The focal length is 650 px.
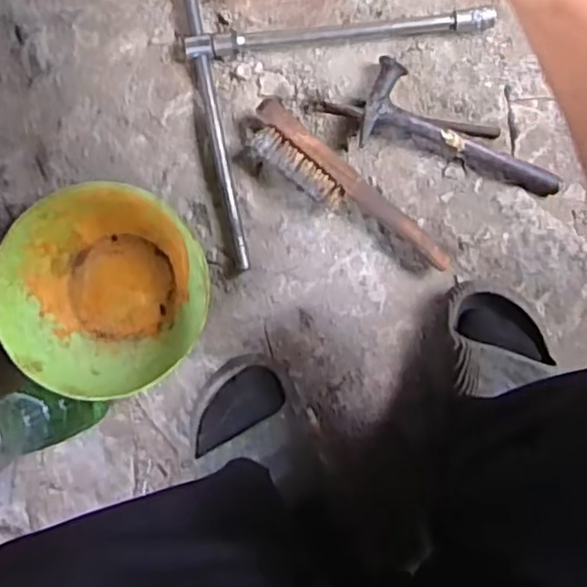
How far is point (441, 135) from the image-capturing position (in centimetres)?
61.3

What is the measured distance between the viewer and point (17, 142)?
2.193 ft

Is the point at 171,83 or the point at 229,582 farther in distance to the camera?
the point at 171,83

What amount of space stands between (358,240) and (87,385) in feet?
0.97

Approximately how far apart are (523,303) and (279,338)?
244mm

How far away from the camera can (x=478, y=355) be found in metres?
0.60

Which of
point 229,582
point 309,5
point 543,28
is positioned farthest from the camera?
point 309,5

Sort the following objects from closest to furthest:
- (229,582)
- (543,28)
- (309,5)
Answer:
(543,28) < (229,582) < (309,5)

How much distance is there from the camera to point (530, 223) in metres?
0.63

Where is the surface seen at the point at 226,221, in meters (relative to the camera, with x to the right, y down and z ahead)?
(-0.067, -0.074, 0.657)

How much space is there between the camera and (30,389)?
2.018ft

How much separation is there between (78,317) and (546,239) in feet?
1.56

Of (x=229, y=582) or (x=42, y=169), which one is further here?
(x=42, y=169)

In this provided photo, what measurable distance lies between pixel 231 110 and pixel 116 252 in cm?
18.6

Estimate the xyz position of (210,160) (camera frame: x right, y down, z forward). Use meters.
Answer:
(-0.085, -0.136, 0.662)

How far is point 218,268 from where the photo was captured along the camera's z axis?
669mm

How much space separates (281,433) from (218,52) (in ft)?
1.21

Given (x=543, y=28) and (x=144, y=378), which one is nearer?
(x=543, y=28)

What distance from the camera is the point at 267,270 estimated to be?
667mm

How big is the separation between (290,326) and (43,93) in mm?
344

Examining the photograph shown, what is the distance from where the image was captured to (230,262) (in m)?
0.66

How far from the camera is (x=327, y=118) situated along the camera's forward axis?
647 millimetres

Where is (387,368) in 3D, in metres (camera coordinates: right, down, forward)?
(0.097, 0.076, 0.670)
